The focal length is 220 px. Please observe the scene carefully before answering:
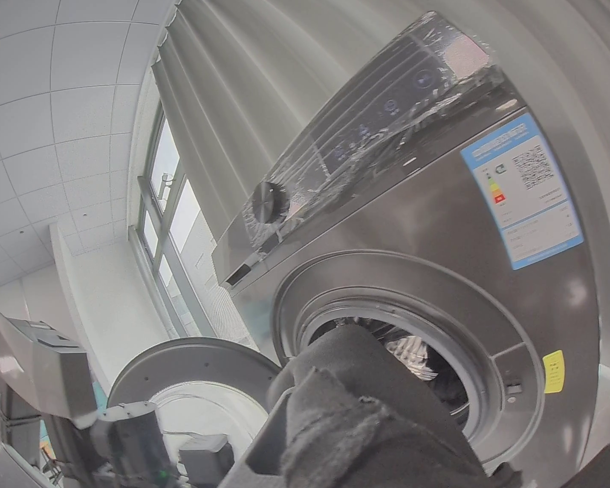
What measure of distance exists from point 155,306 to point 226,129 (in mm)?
3368

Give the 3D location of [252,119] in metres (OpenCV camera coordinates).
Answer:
(-0.218, -0.528, 0.874)

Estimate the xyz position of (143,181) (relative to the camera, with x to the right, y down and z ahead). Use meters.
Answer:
(-2.147, -0.888, 2.567)

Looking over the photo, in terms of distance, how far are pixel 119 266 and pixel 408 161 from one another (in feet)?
14.249

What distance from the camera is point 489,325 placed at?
0.166m

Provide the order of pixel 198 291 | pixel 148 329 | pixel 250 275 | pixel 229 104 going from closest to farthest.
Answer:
pixel 250 275 → pixel 229 104 → pixel 198 291 → pixel 148 329

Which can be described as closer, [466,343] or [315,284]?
[466,343]

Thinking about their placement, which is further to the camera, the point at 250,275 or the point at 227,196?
the point at 227,196

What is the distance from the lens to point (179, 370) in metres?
0.344

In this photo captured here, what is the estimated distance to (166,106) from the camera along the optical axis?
4.285 feet

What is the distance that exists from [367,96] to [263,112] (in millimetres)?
790

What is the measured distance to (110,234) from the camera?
9.853 ft

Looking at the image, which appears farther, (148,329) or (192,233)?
(148,329)

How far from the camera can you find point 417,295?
215 mm

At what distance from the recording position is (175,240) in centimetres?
247.0

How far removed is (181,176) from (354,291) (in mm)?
2197

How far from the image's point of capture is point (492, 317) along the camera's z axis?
162mm

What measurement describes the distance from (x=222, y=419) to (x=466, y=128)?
519 millimetres

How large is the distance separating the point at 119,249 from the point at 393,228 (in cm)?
444.2

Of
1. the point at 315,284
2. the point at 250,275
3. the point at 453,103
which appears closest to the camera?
the point at 453,103

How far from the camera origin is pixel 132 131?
193.9 centimetres

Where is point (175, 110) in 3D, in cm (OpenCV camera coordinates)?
(-83.5, -89.4, 123.1)

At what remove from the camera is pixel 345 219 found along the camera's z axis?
0.241 m
